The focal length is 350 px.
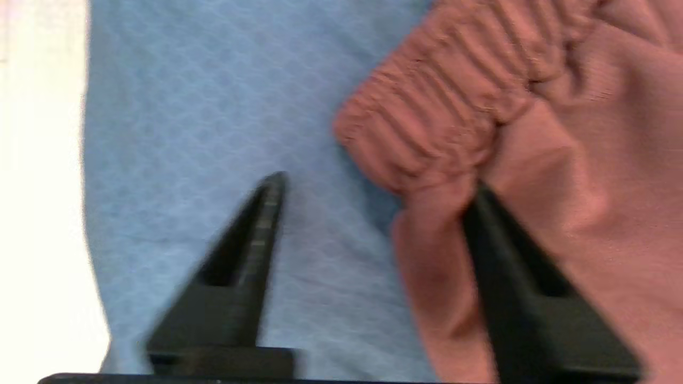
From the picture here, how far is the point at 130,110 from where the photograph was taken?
0.13 m

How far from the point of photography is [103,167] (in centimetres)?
13.9

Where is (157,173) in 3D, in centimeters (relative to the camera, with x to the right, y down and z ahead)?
(-7.2, -0.9, 13.3)

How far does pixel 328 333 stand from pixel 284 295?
0.074ft

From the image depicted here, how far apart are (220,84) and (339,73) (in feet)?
0.15

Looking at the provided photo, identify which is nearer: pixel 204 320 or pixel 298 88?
pixel 204 320

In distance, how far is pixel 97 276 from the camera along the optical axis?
138 millimetres

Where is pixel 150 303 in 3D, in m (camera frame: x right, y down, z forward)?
(-0.075, 0.041, 0.134)

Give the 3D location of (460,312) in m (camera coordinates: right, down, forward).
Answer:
(0.042, 0.042, 0.125)

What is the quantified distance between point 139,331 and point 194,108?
0.295ft

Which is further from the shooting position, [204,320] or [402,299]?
[402,299]

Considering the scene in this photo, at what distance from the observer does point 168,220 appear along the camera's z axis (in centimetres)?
13.3

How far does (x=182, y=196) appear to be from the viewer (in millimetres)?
132

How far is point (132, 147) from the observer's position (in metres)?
0.14

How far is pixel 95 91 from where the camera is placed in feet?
0.46

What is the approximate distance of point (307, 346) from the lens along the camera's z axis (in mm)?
135

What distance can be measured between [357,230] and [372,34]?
0.245 ft

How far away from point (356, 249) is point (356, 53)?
0.246ft

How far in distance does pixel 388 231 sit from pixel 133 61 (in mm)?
120

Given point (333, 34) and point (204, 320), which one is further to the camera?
point (333, 34)

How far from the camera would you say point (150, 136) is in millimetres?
133
